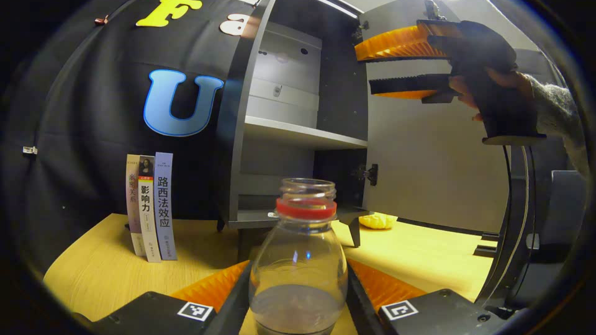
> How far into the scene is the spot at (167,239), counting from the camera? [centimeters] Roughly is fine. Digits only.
33
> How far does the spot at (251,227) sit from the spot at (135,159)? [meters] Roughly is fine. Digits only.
0.28
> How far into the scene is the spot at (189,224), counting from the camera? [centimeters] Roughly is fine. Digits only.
60
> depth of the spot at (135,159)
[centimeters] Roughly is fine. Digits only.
29
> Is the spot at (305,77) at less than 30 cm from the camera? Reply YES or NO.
NO
